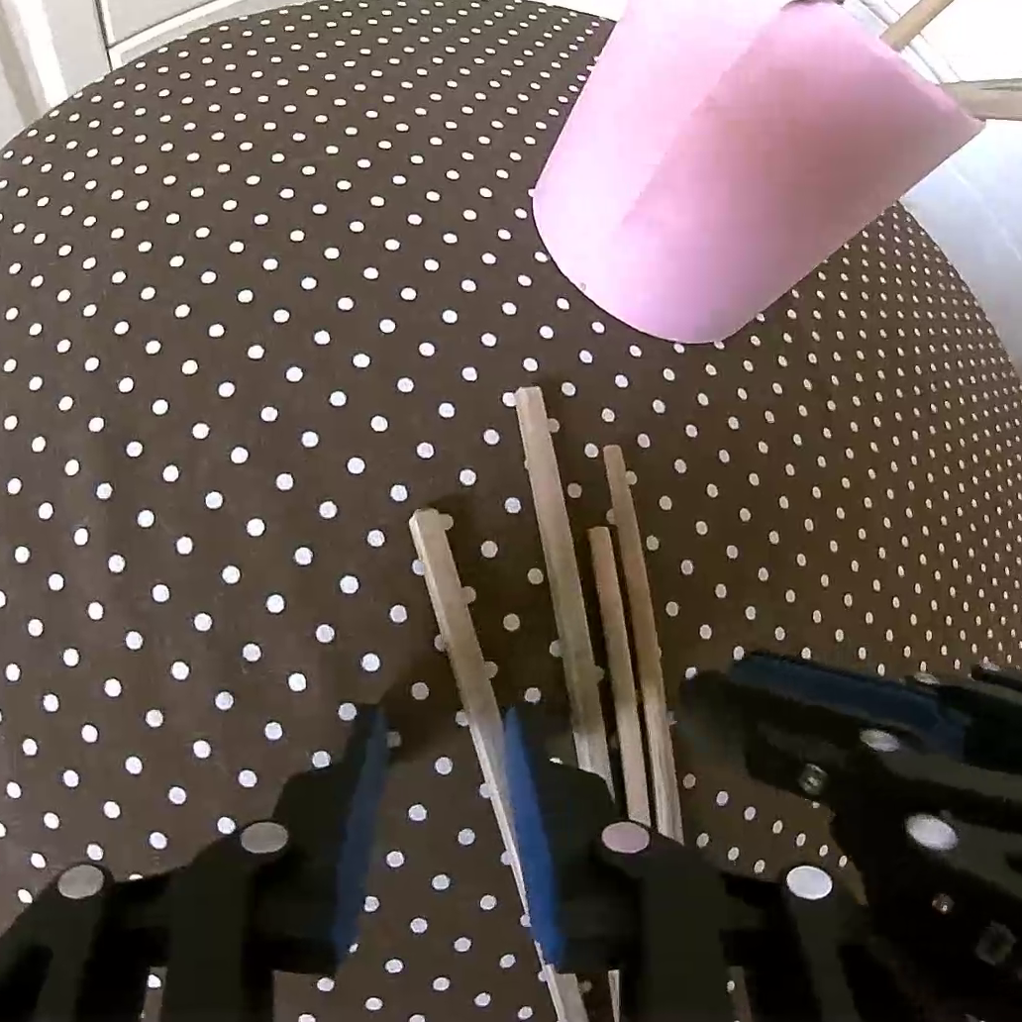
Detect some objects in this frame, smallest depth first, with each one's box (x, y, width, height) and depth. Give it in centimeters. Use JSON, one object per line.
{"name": "wooden stick", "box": [515, 386, 98, 401], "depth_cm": 12.5}
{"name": "wooden stick", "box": [588, 527, 64, 300], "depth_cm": 13.0}

